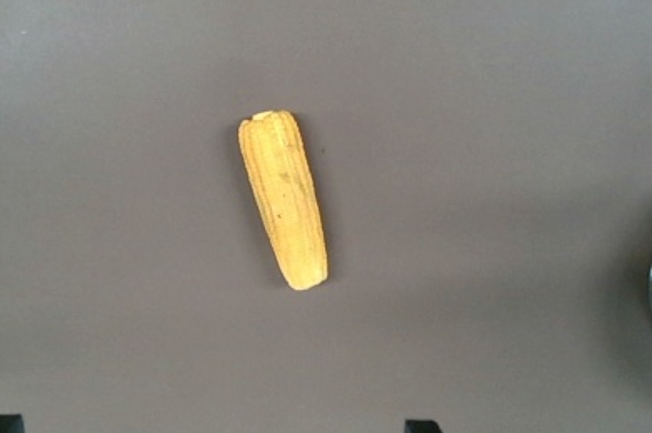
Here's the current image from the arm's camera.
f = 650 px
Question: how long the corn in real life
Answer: 15.7 cm

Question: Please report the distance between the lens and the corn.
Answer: 53.5 cm

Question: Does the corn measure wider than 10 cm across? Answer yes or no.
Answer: no

